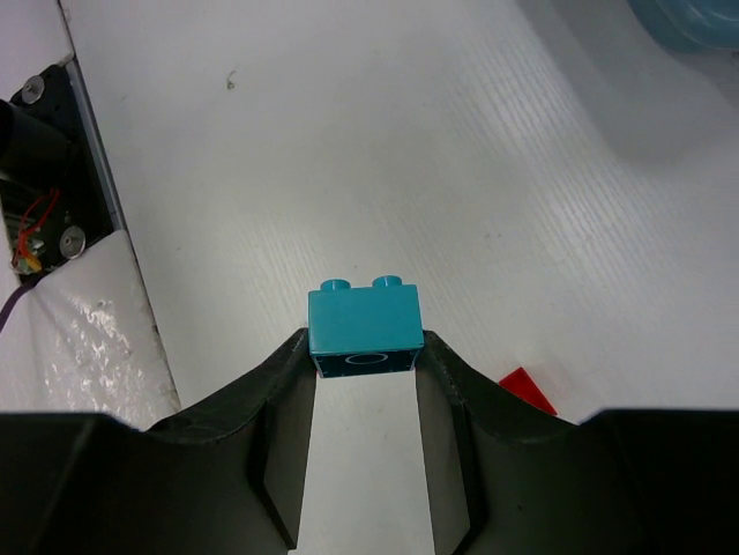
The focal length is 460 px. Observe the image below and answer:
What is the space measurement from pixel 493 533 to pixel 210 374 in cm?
31.4

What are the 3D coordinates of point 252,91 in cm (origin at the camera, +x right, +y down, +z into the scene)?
(-9.3, -15.1, 37.3)

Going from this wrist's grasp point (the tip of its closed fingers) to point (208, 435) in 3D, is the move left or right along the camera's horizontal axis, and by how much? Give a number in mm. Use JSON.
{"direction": "left", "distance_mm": 22}

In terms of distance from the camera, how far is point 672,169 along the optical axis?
0.267 m

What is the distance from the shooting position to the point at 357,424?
30.4 cm

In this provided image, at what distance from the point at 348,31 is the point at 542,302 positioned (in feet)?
0.821

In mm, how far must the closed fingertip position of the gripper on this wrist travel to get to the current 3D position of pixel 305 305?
185

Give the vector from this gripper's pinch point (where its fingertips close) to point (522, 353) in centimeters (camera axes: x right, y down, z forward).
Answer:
(9.6, 2.7, 12.9)

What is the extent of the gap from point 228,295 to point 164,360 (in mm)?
76

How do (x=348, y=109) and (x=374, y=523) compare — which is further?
(x=348, y=109)

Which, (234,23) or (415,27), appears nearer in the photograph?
(415,27)

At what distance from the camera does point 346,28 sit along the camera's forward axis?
35.3 centimetres

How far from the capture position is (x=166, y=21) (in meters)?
0.416

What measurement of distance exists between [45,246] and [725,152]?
0.528 metres

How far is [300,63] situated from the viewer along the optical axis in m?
0.362

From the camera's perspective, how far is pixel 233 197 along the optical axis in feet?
1.191

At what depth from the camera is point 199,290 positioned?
36.0 centimetres

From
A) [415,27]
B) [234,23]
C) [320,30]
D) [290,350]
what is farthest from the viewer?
[234,23]

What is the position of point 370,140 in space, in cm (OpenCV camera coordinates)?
(0.3, -9.9, 33.2)

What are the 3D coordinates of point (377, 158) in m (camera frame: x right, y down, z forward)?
(0.008, -0.084, 0.328)

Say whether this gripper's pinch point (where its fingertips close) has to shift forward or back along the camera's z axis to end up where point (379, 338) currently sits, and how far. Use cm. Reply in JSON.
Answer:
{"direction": "back", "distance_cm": 2.1}

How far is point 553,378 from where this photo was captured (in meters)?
0.270

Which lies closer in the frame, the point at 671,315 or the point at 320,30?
the point at 671,315

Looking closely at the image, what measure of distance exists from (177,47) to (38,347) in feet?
0.977

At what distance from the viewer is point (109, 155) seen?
0.413 m

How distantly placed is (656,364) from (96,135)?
0.485 m

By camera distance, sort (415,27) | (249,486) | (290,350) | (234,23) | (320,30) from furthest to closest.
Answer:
1. (234,23)
2. (320,30)
3. (415,27)
4. (290,350)
5. (249,486)
